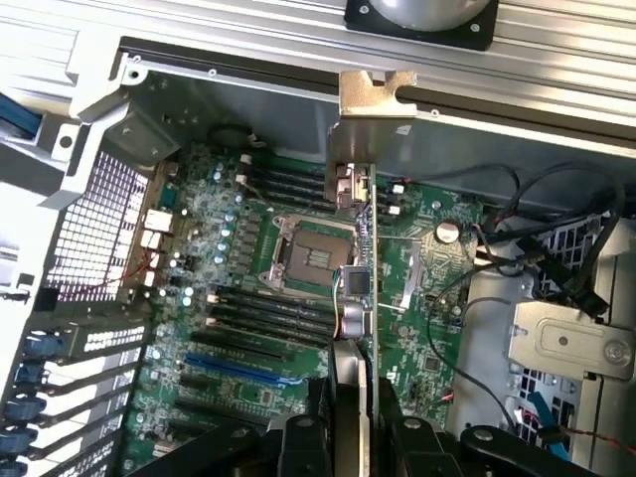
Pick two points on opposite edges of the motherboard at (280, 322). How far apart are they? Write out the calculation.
Physical size ≈ 29.2 cm
Edge pixels: (150, 307), (459, 343)
Apparent size = √((459 − 150)² + (343 − 307)²) = 311 px
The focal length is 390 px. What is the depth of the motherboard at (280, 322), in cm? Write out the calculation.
Distance = focal length × physical size ÷ apparent size = 390 × 29.2 ÷ 311 = 36.6 cm
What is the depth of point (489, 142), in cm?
24.9
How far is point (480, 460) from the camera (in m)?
0.087
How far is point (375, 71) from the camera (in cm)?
41.5
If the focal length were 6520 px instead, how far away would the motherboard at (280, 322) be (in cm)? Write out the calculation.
Distance = focal length × physical size ÷ apparent size = 6520 × 29.2 ÷ 311 = 612.2 cm
